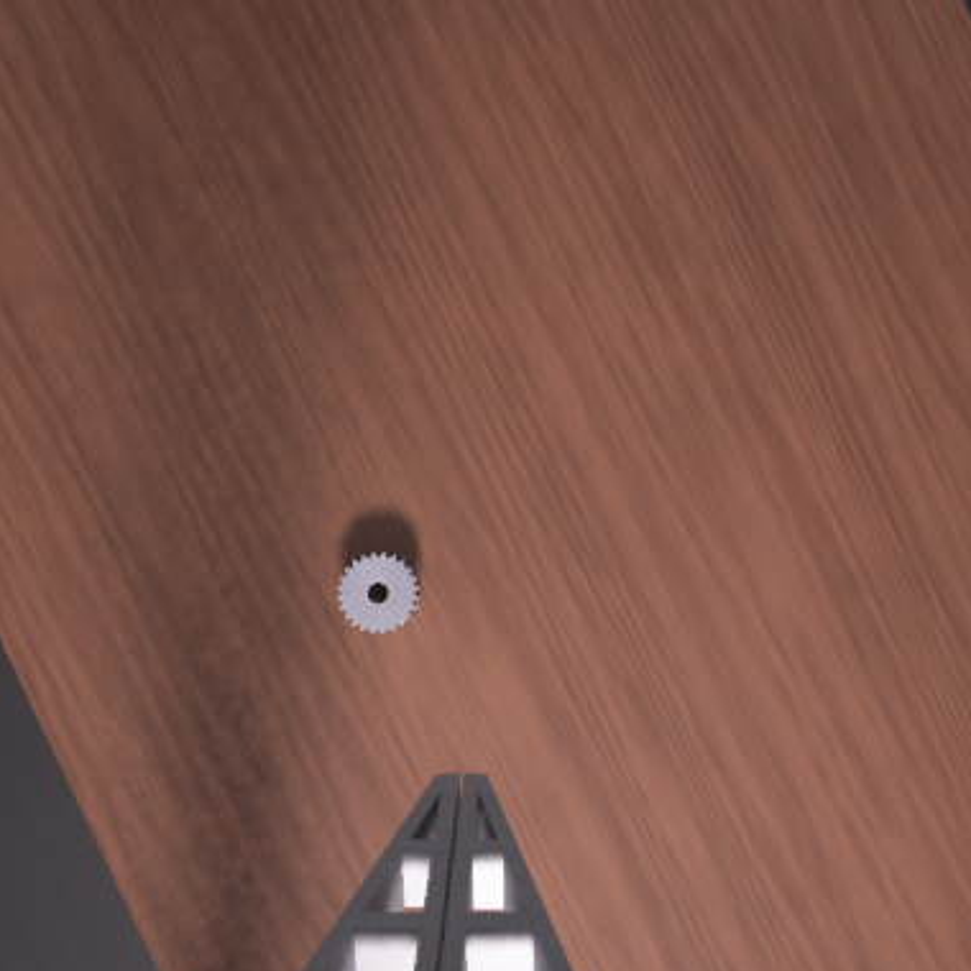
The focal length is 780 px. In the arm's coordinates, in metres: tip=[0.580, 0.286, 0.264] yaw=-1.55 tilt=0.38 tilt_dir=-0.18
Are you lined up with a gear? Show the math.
Gear: at (364, 599)
Where the gripper would land: (462, 615)
Error right in the picture ≈ -0.044 m
Error up in the picture ≈ 0.009 m
Picture right, in the arm's axes = (cos(yaw), sin(yaw)) = (cos(-1.55), sin(-1.55)) = (0.021, -1.000)
Picture up, in the arm's axes = (-sin(yaw), cos(yaw)) = (1.000, 0.021)
Move = error right × picture right + error up × picture up = -0.044 × (0.021, -1.000) + 0.009 × (1.000, 0.021) = (0.008, 0.044) m
Goal = tip + move = (0.580, 0.286) + (0.008, 0.044) = (0.588, 0.330) m
Length of the move = √(0.008² + 0.044²) = 0.045 m
Lined up (within 0.02 m)? 0.045 ≥ 0.02, so no
